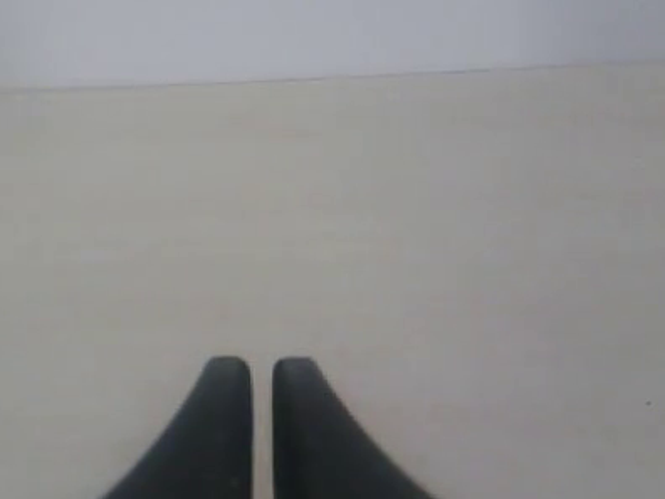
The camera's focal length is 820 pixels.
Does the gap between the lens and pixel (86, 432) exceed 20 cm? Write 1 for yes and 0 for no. 1
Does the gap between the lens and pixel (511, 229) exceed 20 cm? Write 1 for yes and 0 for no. 1
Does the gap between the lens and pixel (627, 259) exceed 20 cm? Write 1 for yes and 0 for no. 1
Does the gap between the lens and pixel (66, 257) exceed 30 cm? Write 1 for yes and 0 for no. 1
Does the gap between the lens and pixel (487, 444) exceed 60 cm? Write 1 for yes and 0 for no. 0
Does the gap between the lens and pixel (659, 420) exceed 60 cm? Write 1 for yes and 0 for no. 0
